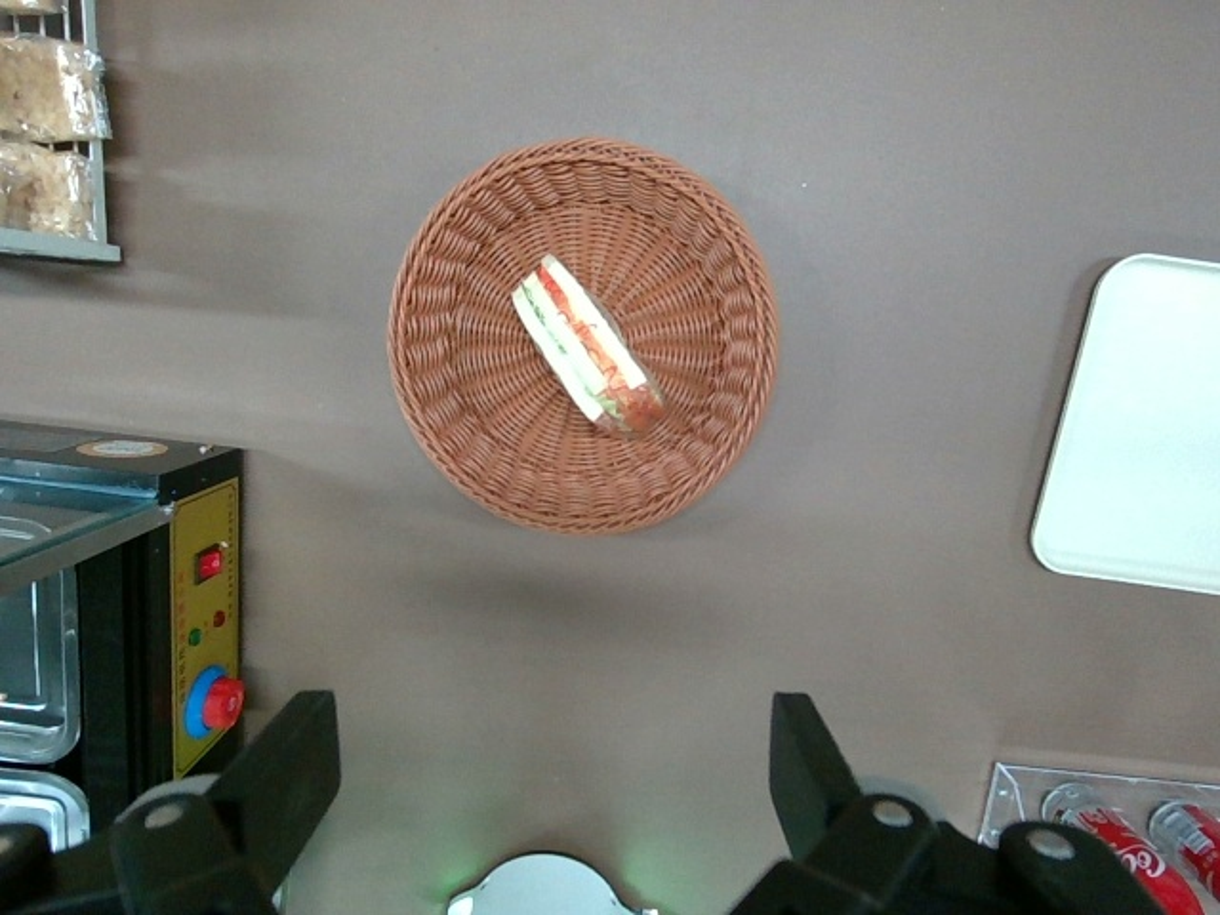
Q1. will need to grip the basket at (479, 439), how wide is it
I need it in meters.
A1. 0.289 m.

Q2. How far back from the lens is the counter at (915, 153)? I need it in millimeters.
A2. 572 mm.

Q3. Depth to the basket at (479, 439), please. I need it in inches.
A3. 23.8 in.

